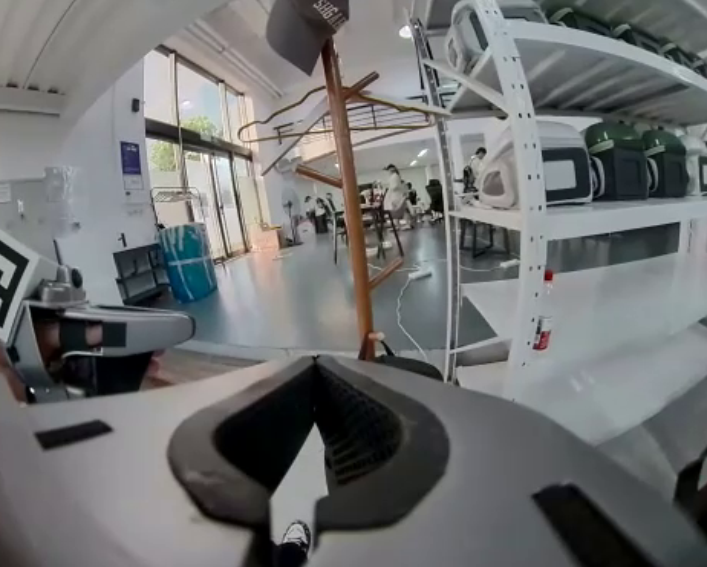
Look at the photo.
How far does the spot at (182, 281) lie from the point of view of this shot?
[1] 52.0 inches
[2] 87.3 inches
[2]
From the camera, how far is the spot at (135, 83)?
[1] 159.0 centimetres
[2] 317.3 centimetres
[1]
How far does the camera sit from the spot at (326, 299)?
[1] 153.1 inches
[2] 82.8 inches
[2]
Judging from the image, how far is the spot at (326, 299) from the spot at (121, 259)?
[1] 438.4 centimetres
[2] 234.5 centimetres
[2]
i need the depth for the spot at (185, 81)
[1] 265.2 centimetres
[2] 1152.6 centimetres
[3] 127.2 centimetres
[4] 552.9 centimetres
[1]
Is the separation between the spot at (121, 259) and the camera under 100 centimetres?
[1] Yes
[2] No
[2]
